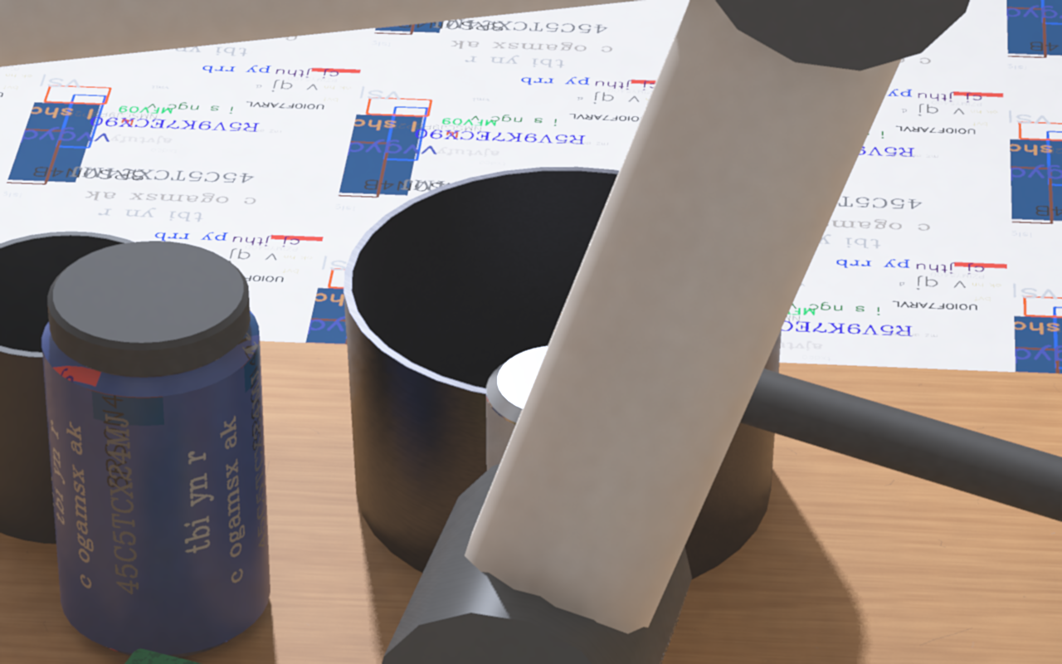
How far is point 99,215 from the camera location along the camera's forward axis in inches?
122.45

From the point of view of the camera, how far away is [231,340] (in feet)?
5.256

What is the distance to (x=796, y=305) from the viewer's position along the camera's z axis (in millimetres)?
3010

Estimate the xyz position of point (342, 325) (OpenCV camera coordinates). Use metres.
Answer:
(-0.127, -0.004, 2.989)

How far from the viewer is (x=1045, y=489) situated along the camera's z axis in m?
1.547

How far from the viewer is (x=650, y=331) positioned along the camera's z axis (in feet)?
4.193

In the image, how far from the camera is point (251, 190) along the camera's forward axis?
3138mm

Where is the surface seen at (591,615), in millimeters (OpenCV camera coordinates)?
(18, 86, 1341)

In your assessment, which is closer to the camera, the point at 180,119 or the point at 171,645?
the point at 171,645

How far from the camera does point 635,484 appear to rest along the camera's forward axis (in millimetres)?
1310

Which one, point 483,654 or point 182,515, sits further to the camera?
point 182,515

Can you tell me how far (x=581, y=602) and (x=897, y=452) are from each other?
28.4cm

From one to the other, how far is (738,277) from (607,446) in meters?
0.073

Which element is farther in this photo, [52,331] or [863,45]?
[52,331]

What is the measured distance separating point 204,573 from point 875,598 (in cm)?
25.9

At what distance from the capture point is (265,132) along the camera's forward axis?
10.520 feet

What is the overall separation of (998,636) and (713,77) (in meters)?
0.495
